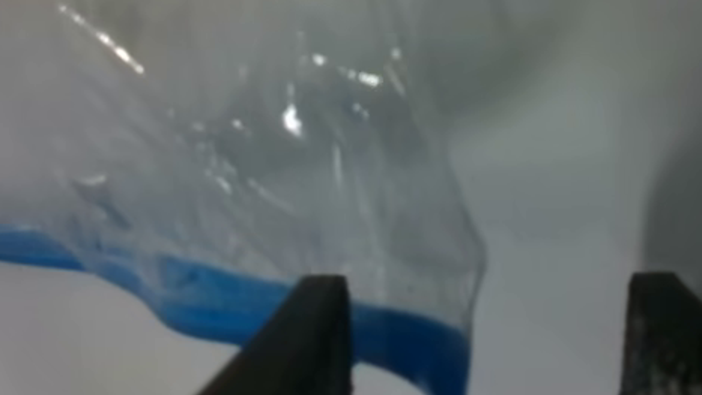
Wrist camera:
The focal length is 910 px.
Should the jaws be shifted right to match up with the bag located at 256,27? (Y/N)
N
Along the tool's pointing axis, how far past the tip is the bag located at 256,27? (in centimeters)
approximately 7.3 centimeters
